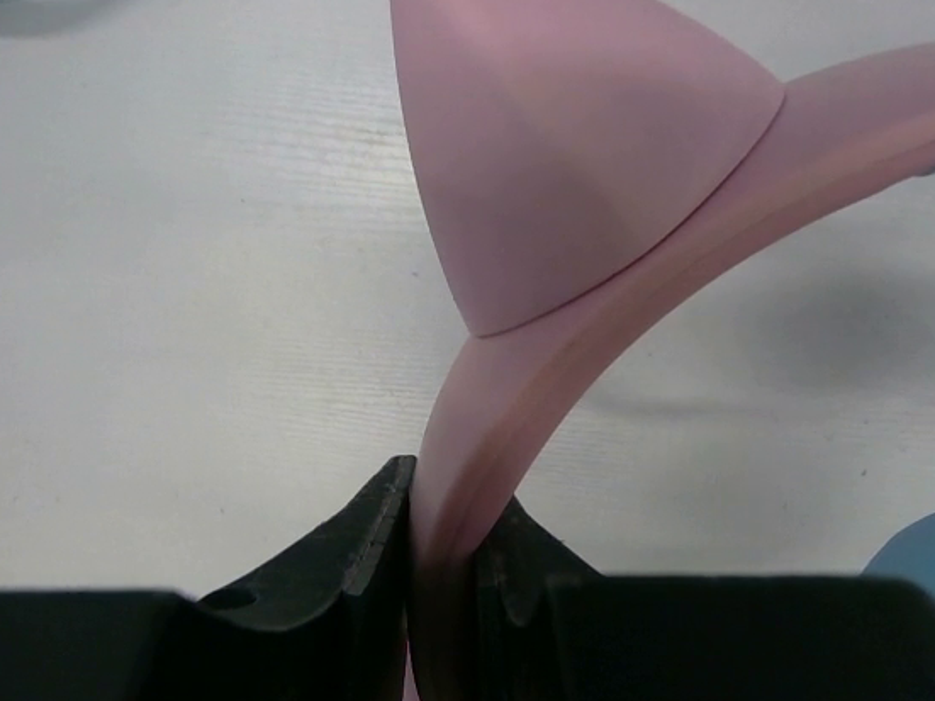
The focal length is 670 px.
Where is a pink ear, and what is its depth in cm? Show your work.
Location: (576, 112)
Edges: (414, 160), (783, 92)
Span in pixels = √((783 − 414)² + (160 − 92)²) = 375 px
Physical span ≈ 5.2 cm
Depth = focal length × physical span / span in pixels = 670 × 5.2 / 375 = 9.3 cm
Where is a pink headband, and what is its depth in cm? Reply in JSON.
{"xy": [606, 155], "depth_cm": 8.7}
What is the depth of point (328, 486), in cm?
33.3
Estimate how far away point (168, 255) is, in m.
0.308
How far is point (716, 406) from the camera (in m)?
0.310
